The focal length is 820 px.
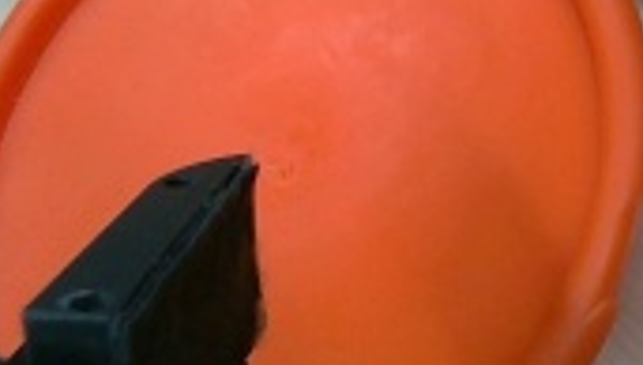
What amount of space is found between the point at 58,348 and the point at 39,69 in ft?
0.452

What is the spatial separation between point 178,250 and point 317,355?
0.076 meters

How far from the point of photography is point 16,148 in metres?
0.191

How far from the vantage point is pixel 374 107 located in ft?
0.530

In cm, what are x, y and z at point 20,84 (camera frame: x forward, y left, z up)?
(19.4, 6.6, 2.2)

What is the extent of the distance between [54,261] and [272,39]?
0.064 metres

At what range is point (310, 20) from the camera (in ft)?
0.565

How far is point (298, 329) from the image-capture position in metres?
0.155

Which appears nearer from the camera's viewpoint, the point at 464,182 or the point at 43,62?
the point at 464,182

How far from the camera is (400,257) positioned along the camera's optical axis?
0.150 metres

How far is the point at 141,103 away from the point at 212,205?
10.1 cm

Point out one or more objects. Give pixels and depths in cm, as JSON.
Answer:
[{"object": "orange disc", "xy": [291, 163], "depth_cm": 16.8}]

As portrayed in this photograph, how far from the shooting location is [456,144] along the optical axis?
0.150 m

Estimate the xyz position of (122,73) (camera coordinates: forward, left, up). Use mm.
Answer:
(188, 43, 24)

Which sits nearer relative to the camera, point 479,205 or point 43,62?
point 479,205

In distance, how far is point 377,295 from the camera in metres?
0.149

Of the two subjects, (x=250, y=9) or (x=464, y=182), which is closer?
(x=464, y=182)

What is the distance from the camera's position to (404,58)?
0.160m
